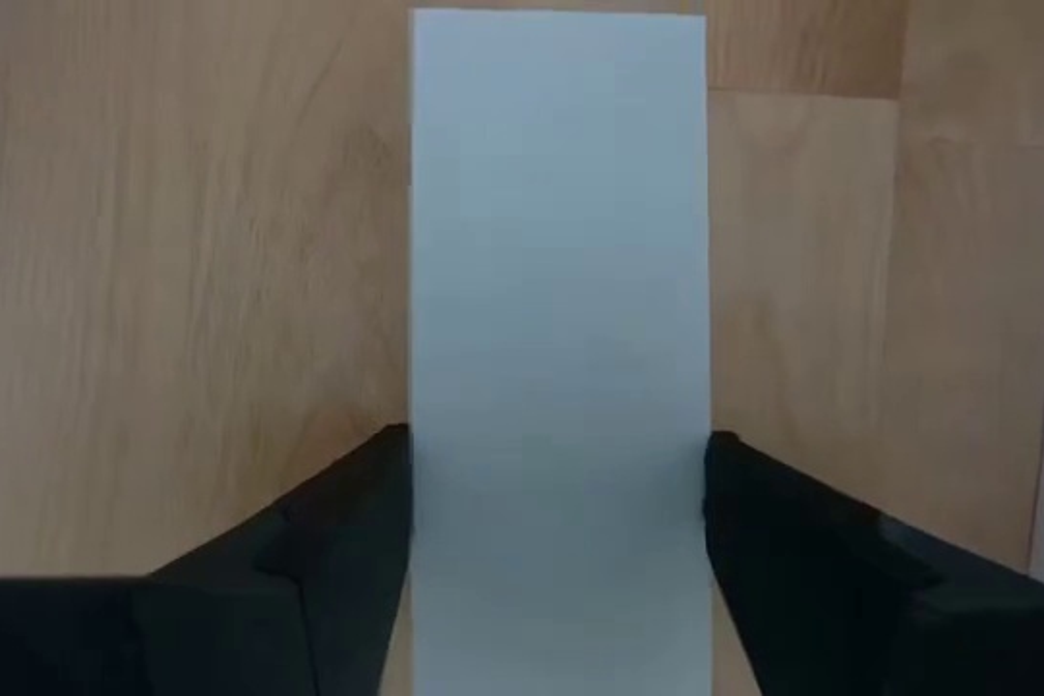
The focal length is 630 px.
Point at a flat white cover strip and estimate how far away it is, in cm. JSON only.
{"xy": [557, 290], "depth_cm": 10.6}
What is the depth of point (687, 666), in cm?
10.6
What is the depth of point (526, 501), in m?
0.10
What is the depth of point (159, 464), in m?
0.12
